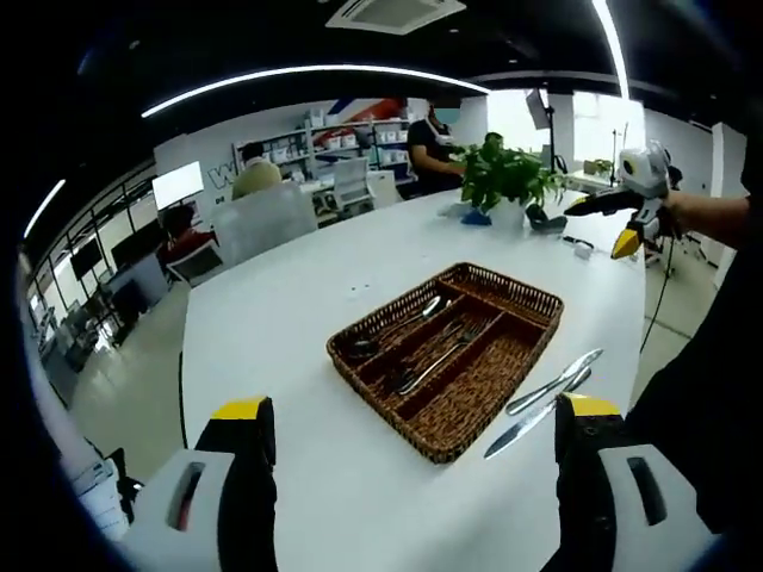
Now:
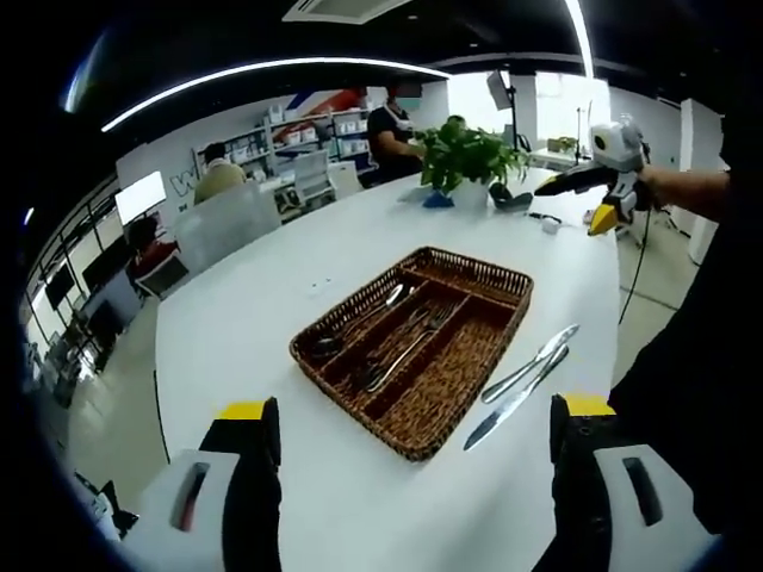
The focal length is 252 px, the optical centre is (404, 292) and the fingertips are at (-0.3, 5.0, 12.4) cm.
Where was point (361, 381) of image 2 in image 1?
[394, 384]
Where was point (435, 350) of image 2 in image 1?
[467, 362]
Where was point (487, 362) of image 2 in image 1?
[515, 377]
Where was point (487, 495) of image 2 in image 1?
[502, 500]
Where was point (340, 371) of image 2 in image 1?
[375, 372]
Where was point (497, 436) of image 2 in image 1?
[517, 447]
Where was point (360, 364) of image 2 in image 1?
[395, 367]
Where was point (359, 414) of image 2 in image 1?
[391, 413]
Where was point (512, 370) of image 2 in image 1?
[536, 386]
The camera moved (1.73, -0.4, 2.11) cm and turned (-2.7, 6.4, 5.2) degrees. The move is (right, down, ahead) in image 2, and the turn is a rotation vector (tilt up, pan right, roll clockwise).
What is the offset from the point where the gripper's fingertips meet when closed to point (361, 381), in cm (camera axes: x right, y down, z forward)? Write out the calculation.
In image 1: (394, 384)
Lens distortion: too large to triangulate
Depth ≈ 33.4 cm
Right of the camera ≈ -5.9 cm
Down from the camera ≈ 12.5 cm
From the fingertips = (right, down, depth) - fingertips = (-5.9, 12.5, 33.4) - (-0.3, 5.0, 12.4) = (-5.6, 7.5, 21.0) cm
Would closing now pinch that exact spot? no
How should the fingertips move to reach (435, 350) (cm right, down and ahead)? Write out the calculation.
In image 1: (467, 362)
Lens distortion: small
With the camera's turn undone = (467, 362) rotated by (2.7, -6.4, -5.2) degrees = (443, 343)
Parallax in x = 443 - 435 = 8 px, too small to triangulate
Depth ≈ 35.4 cm
Right of the camera ≈ 4.5 cm
Down from the camera ≈ 8.4 cm
From the fingertips = (right, down, depth) - fingertips = (4.5, 8.4, 35.4) - (-0.3, 5.0, 12.4) = (4.8, 3.4, 23.0) cm
Would closing now pinch that exact spot? no
